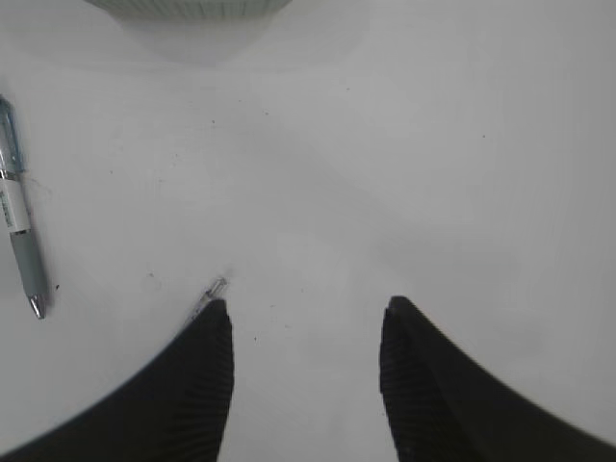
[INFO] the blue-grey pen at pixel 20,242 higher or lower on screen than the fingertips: higher
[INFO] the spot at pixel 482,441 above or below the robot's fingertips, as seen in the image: below
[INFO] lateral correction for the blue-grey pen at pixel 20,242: left 7 in
